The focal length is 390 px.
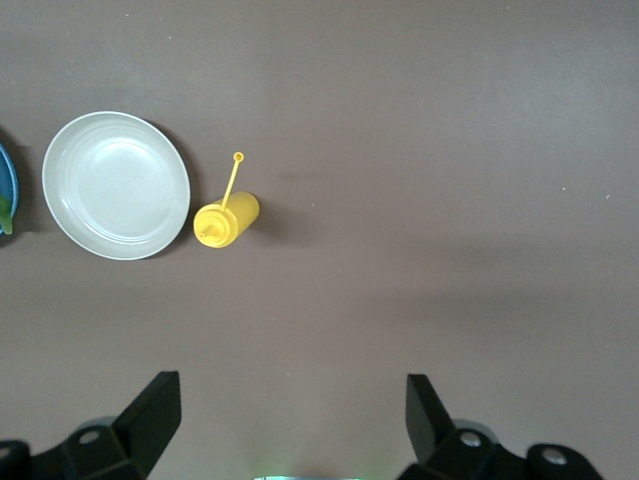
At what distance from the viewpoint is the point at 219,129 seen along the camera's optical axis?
0.520 meters

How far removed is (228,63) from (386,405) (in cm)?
55.5

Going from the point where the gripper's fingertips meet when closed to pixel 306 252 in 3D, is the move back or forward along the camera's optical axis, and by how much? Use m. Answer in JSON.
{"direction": "forward", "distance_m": 0.394}

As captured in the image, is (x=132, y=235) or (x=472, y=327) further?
(x=472, y=327)

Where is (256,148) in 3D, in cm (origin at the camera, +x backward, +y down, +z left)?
(-52.5, -12.6, 9.0)

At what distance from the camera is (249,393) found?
0.613 meters

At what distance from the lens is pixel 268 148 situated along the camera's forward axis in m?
0.525

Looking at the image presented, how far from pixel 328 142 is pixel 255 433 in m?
0.476

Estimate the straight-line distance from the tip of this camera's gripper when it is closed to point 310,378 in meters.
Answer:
0.468

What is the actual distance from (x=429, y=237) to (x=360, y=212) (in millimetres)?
106

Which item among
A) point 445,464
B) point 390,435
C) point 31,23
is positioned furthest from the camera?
point 390,435

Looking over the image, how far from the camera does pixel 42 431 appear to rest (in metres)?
0.630

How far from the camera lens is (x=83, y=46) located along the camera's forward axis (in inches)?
19.58

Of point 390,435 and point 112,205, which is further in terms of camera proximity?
point 390,435

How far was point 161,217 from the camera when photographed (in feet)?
1.778

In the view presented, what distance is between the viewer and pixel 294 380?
606 millimetres

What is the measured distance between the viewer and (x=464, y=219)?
21.48 inches

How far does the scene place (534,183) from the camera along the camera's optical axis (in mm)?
534

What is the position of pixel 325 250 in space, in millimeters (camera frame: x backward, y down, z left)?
(-557, 13, -6)

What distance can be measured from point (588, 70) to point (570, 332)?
0.373 metres

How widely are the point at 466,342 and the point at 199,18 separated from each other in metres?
0.588

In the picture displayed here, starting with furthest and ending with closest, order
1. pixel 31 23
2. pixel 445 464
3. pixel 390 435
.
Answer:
pixel 390 435 > pixel 31 23 > pixel 445 464

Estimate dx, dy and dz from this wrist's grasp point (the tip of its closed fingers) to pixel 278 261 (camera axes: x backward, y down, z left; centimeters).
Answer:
(-39.8, -3.1, 5.3)

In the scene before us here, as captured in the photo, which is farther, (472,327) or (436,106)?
(472,327)

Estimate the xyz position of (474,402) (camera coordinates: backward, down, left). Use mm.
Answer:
(-613, 257, -244)

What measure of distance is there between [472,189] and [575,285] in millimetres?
218

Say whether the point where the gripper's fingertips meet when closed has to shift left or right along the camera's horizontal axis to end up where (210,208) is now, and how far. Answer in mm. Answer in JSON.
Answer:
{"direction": "left", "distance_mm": 106}
